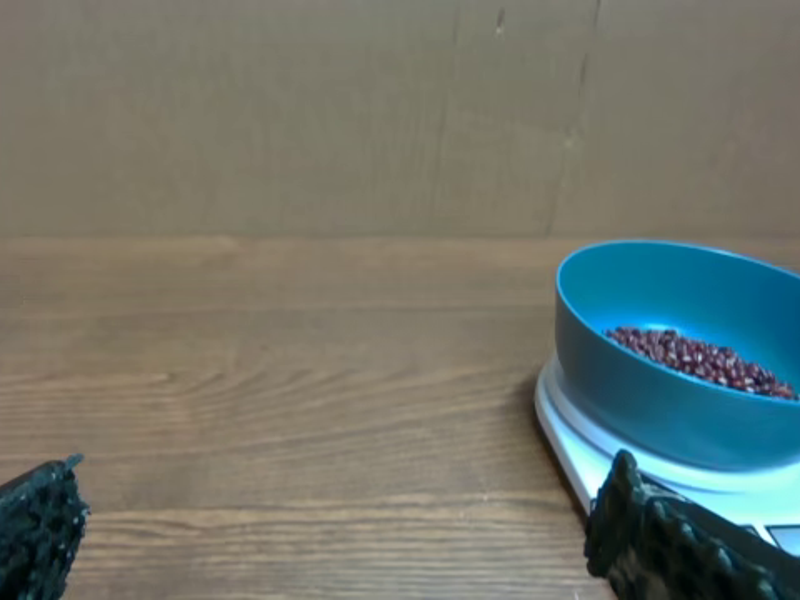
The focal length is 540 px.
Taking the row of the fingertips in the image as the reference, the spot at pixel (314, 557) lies below it.
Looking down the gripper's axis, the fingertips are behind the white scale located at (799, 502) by 0.134 metres.
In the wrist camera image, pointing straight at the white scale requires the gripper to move down.
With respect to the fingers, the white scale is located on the right.
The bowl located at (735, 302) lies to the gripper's right.
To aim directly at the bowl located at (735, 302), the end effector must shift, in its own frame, down.
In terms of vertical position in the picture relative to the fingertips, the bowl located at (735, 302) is further up.
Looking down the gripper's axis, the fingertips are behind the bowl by 0.244 metres.
